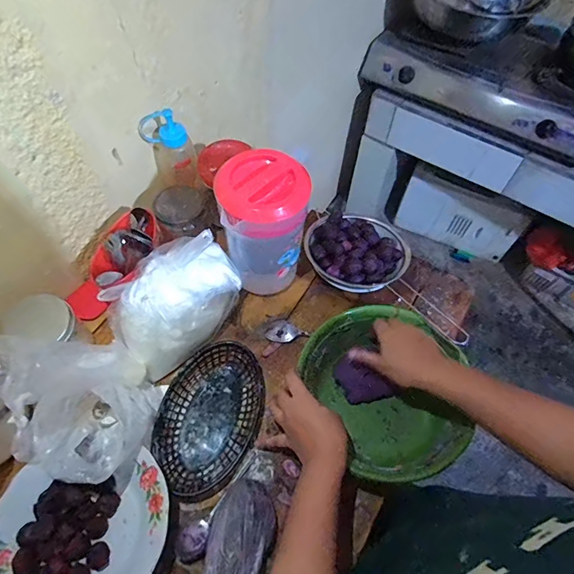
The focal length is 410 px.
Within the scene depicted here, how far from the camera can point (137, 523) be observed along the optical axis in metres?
0.491

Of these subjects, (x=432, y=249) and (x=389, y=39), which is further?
(x=432, y=249)

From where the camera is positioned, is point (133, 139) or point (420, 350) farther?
point (133, 139)

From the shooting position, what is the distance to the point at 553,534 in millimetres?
259

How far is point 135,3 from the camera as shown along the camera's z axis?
0.556m

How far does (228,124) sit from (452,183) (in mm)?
1029

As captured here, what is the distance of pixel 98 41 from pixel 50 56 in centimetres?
7.3

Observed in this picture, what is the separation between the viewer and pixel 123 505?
1.670 ft

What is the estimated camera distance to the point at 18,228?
1.876ft

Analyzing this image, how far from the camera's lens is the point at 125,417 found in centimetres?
49.1

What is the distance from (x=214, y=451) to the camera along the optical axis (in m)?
0.591

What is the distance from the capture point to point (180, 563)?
1.654 ft

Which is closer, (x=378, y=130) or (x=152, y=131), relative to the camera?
(x=152, y=131)

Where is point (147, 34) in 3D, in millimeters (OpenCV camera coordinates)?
(-202, -366, 595)

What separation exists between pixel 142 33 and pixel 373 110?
981mm

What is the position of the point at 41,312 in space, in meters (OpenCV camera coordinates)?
(-0.351, 0.037, 0.587)

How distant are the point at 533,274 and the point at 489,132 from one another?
2.347 feet

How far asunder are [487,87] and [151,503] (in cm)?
135.2

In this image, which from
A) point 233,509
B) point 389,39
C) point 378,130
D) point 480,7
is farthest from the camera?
point 378,130

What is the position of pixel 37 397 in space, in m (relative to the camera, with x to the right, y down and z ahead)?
(-0.306, 0.136, 0.505)

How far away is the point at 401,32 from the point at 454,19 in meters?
0.183

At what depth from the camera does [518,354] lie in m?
1.559

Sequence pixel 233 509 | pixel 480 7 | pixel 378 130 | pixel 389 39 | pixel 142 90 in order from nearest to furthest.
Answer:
1. pixel 233 509
2. pixel 142 90
3. pixel 480 7
4. pixel 389 39
5. pixel 378 130
